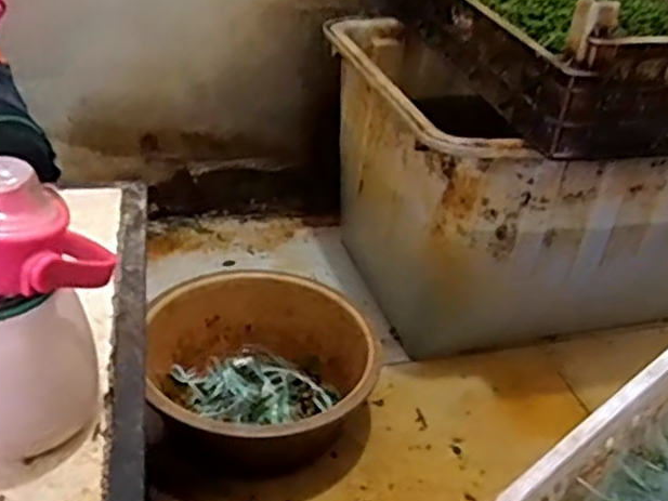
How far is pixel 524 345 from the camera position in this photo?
53.64 inches

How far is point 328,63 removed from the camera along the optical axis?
149.4cm

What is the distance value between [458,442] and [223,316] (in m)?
0.430

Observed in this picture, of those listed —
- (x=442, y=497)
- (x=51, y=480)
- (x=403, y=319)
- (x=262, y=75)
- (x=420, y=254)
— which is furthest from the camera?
(x=262, y=75)

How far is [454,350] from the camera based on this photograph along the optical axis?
1.355 meters

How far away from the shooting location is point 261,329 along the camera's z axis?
4.139ft

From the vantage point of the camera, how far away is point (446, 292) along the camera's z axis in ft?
4.095

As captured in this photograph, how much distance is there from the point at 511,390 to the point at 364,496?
35.4 centimetres

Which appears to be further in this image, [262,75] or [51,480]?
[262,75]

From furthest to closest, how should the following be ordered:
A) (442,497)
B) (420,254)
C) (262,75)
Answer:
(262,75) > (420,254) > (442,497)

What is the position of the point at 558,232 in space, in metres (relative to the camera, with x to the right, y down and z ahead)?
(0.349, -0.027, 1.171)

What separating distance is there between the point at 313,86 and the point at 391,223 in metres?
0.409

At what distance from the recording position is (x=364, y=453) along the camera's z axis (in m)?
1.122

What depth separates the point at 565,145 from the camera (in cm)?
98.5

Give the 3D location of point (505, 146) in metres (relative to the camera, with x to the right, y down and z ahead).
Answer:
(0.235, -0.141, 1.043)

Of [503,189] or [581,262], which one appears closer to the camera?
[503,189]

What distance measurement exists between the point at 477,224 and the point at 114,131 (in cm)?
81.0

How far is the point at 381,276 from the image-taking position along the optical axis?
53.80 inches

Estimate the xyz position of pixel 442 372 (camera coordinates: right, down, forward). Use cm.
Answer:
(18.8, 21.3, 128.7)

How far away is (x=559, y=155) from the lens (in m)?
0.997

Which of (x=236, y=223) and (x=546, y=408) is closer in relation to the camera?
(x=546, y=408)

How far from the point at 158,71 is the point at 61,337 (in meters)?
1.134

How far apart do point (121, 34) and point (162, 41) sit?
0.078 metres
